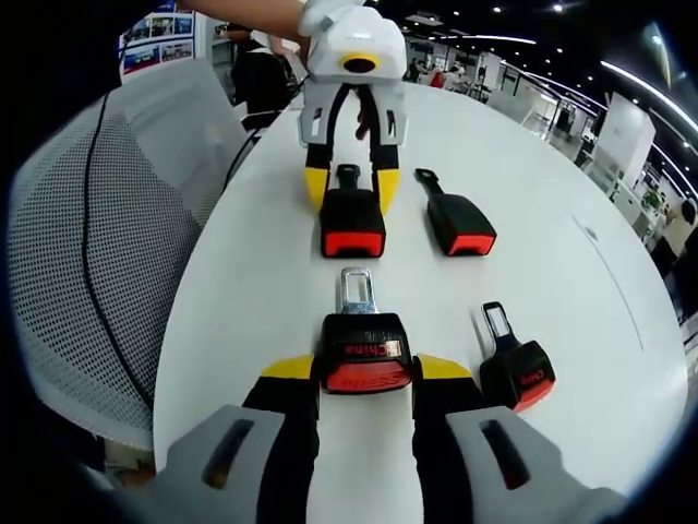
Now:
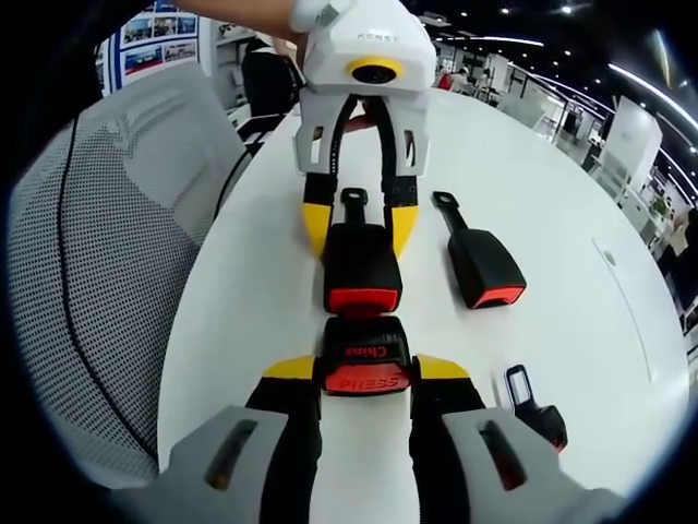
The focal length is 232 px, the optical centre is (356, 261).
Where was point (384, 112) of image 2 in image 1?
[370, 97]
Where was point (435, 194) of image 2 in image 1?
[418, 171]
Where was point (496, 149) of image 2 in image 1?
[480, 138]
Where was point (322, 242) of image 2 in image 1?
[320, 202]
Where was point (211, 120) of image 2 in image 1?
[219, 110]
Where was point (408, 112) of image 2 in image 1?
[389, 96]
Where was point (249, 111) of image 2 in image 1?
[246, 109]
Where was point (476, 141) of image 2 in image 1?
[460, 131]
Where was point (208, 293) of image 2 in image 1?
[219, 247]
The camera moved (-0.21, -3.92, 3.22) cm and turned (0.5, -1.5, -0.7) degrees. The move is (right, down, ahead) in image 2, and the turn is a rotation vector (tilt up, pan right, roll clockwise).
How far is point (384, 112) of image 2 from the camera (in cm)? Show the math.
Match in image 1: (370, 97)
Lens distortion: too large to triangulate
Estimated depth ≈ 14.3 cm
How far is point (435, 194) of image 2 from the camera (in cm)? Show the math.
Match in image 1: (418, 171)
Lens distortion: too large to triangulate
Estimated depth ≈ 25.4 cm
